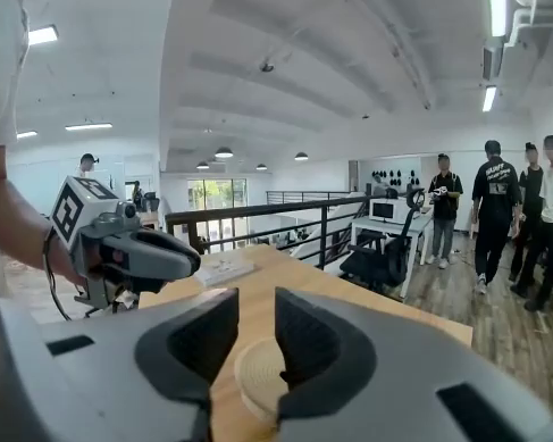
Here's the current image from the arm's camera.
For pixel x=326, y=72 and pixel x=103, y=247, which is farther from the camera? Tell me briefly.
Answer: Pixel x=326, y=72.
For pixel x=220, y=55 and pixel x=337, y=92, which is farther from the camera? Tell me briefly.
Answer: Pixel x=337, y=92.
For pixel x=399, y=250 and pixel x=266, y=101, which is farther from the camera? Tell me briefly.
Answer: Pixel x=266, y=101.
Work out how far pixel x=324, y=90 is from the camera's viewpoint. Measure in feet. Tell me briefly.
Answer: Roughly 11.9 ft.
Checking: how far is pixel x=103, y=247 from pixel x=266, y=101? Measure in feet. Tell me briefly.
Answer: Close to 17.2 ft.
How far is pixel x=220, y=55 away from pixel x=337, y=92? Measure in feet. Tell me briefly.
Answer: About 10.1 ft.
